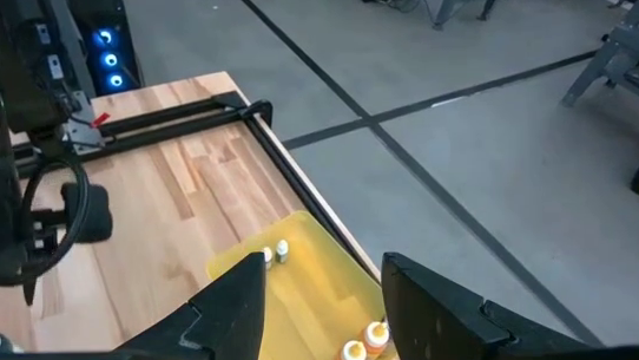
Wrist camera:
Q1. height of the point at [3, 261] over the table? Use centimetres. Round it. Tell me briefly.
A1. Its height is 29cm.

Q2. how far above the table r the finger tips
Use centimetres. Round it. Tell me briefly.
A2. The tips are 45cm up.

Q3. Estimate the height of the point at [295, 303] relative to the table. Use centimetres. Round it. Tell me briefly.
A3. It's 0cm up.

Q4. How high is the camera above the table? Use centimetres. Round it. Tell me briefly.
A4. The camera is at 54cm.

